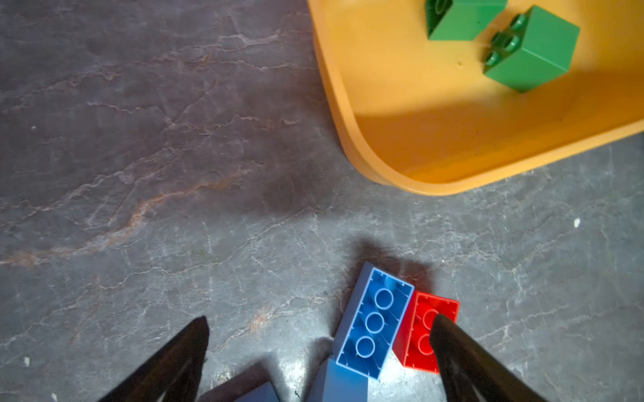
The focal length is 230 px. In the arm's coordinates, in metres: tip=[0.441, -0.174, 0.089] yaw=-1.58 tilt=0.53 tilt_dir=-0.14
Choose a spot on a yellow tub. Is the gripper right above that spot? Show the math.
Yellow tub: pixel (453, 139)
Where the gripper would land: (309, 278)
Error right in the picture ≈ 0.114 m
Error up in the picture ≈ 0.100 m
Picture right, in the arm's axes = (cos(yaw), sin(yaw)) = (cos(-1.58), sin(-1.58)) = (-0.009, -1.000)
Picture up, in the arm's axes = (-sin(yaw), cos(yaw)) = (1.000, -0.009)
Move = error right · picture right + error up · picture up = 0.114 · (-0.009, -1.000) + 0.100 · (1.000, -0.009) = (0.099, -0.115) m
Target = tip + move = (0.441, -0.174) + (0.099, -0.115) = (0.540, -0.289) m
Distance to move = √(0.099² + (-0.115)²) = 0.152 m
Lined up (within 0.02 m)? 0.152 ≥ 0.02, so no
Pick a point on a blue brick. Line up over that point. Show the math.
Blue brick: pixel (373, 324)
Where the gripper would land: (309, 278)
Error right in the picture ≈ 0.044 m
Error up in the picture ≈ -0.028 m
Picture right, in the arm's axes = (cos(yaw), sin(yaw)) = (cos(-1.58), sin(-1.58)) = (-0.009, -1.000)
Picture up, in the arm's axes = (-sin(yaw), cos(yaw)) = (1.000, -0.009)
Move = error right · picture right + error up · picture up = 0.044 · (-0.009, -1.000) + (-0.028) · (1.000, -0.009) = (-0.028, -0.044) m
Target = tip + move = (0.441, -0.174) + (-0.028, -0.044) = (0.413, -0.218) m
Distance to move = √((-0.028)² + (-0.044)²) = 0.052 m
Lined up before moving (within 0.02 m)? 0.052 ≥ 0.02, so no
